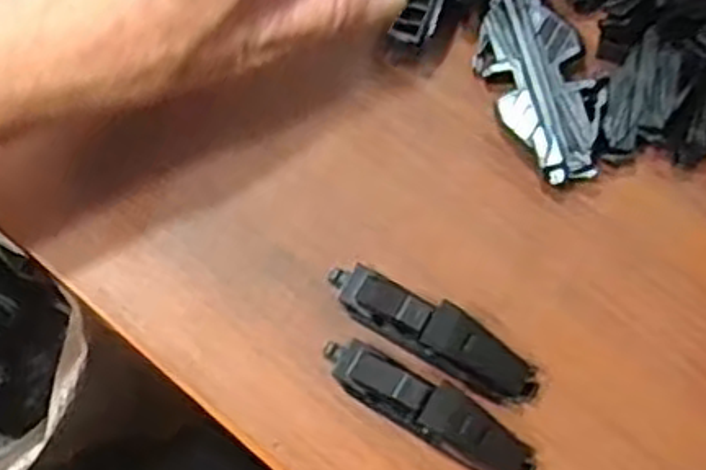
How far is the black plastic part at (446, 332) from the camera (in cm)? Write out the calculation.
Edges: (332, 270), (538, 392)
True size ≈ 8.7 cm
Size in pixels = sqrt((538 - 332)^2 + (392 - 270)^2) = 239 px
Focal length ≈ 960 px
Depth = focal length * true size / size in pixels = 960 * 8.7 / 239 = 34.9 cm
